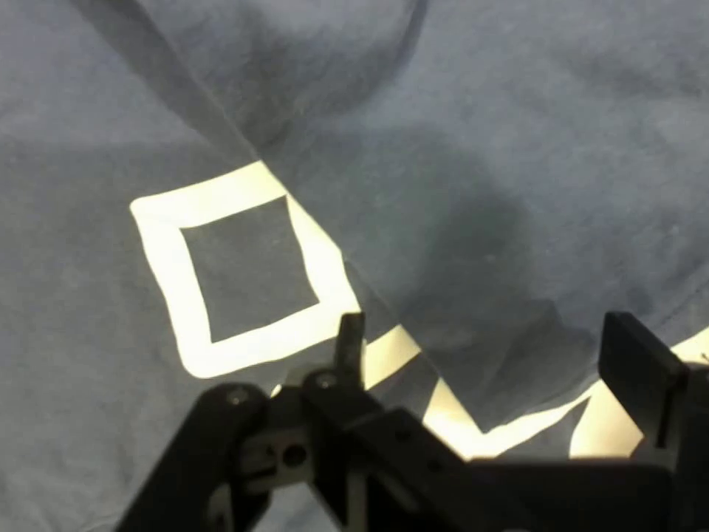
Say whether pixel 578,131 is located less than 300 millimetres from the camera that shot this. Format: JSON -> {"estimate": true}
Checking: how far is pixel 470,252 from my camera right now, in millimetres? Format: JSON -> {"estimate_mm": 199}
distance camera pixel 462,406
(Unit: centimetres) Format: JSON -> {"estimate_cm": 21.6}
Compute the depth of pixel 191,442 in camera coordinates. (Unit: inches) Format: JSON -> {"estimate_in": 3.9}
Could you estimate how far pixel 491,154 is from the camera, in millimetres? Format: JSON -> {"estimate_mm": 188}
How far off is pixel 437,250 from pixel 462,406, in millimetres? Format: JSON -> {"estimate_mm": 66}
